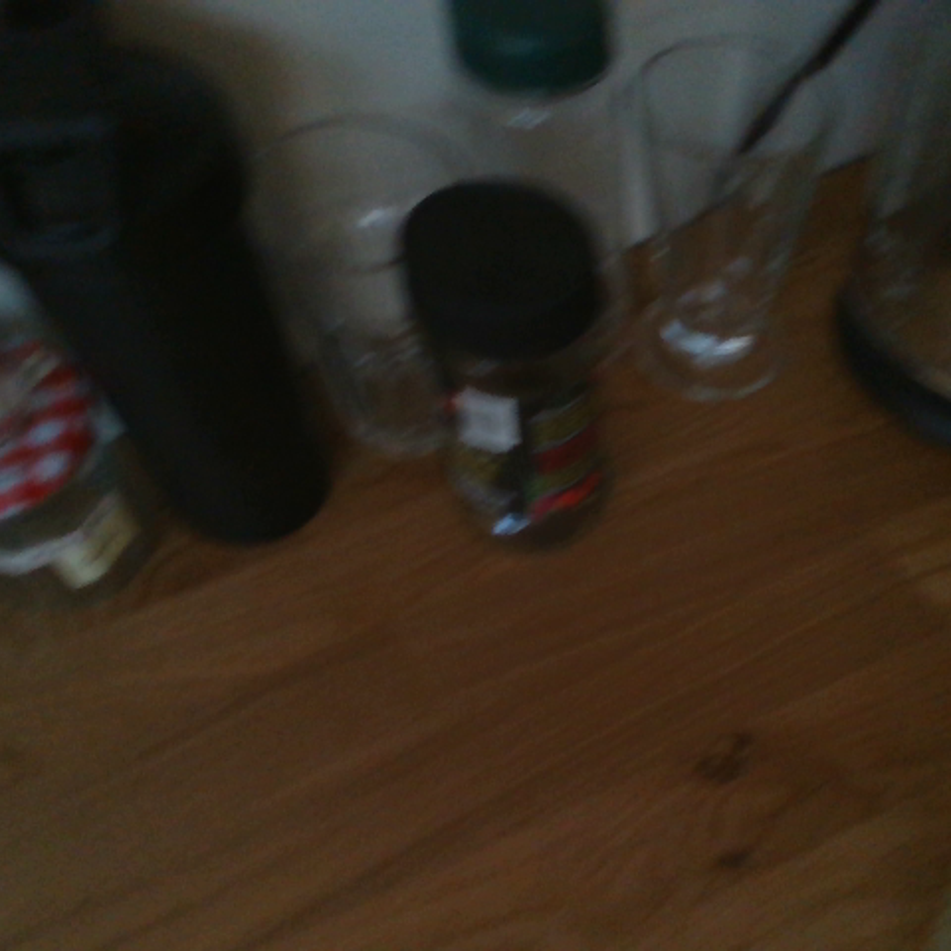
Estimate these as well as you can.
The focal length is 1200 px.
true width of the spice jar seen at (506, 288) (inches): 2
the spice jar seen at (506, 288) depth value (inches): 14
